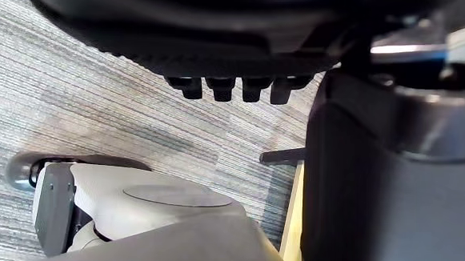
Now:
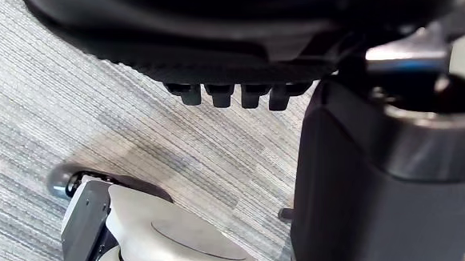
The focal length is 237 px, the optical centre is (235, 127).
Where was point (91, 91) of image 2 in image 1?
[24, 69]
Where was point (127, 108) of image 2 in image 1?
[72, 81]
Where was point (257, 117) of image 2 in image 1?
hidden
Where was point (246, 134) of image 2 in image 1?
hidden
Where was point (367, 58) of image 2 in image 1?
moved
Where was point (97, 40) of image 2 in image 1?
on the gripper
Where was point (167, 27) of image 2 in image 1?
on the gripper
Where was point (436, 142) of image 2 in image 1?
moved
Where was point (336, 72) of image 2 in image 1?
on the gripper
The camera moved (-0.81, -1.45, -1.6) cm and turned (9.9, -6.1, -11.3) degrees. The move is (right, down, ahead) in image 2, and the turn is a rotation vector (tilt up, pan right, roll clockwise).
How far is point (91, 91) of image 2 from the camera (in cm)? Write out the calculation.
Same point in image 1: (24, 69)
Lens distortion: small
Without the rotation = (24, 69) rotated by (-9.9, 6.1, 11.3) degrees = (82, 81)
Disparity in y = 81 - 91 = -10 px
Pixels from centre = 81 - 127 = -46 px
Depth = (focal length * move down - pixels from centre * move ahead) / disparity = (237 * (-1.45) - (-46) * (-1.6)) / (-10) = (-343.65 - 73.6) / (-10) = -417.25 / (-10) = 41.7 cm
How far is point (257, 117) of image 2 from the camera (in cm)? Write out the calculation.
Same point in image 1: hidden, so can't triangulate
Depth by eye ≈ 51.1 cm
